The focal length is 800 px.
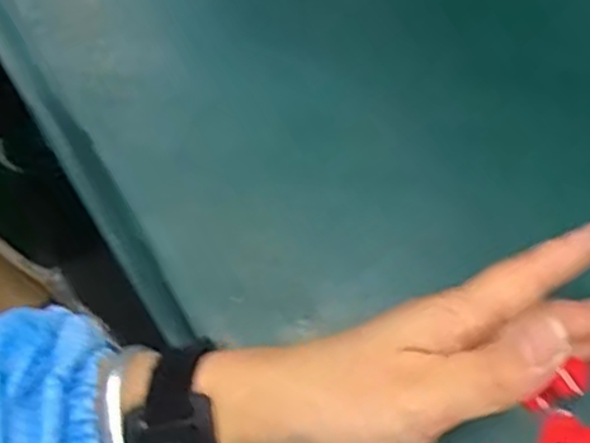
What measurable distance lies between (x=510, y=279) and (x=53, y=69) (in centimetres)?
28.4

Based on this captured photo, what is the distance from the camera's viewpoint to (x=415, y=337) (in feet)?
0.955

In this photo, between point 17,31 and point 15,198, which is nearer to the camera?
point 17,31

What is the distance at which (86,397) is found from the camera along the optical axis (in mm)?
309

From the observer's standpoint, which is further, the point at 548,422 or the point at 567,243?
the point at 548,422

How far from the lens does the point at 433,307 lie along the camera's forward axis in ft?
0.989

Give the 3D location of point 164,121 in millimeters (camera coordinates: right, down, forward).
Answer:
(-72, -55, 439)

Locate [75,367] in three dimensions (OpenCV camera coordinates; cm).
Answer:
(-8.5, 5.6, 31.5)

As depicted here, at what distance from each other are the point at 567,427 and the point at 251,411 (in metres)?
0.153

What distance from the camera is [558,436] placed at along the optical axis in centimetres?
35.7

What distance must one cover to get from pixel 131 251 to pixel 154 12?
5.83 inches

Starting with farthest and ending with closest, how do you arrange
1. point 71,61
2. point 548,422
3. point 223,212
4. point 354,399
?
point 71,61 > point 223,212 > point 548,422 > point 354,399

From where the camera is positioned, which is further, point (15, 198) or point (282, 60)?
point (15, 198)

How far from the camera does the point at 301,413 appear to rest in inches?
11.30

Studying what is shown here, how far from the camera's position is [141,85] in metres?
0.451

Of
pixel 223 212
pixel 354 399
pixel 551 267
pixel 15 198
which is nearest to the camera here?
pixel 354 399

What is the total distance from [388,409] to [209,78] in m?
0.244

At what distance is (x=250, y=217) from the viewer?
16.11 inches

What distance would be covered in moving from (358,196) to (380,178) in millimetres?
16

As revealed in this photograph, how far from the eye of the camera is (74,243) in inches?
42.20

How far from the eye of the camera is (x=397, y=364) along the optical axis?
283 millimetres

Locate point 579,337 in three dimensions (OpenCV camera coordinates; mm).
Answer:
(122, 50, 342)

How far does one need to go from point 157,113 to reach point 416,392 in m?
0.234
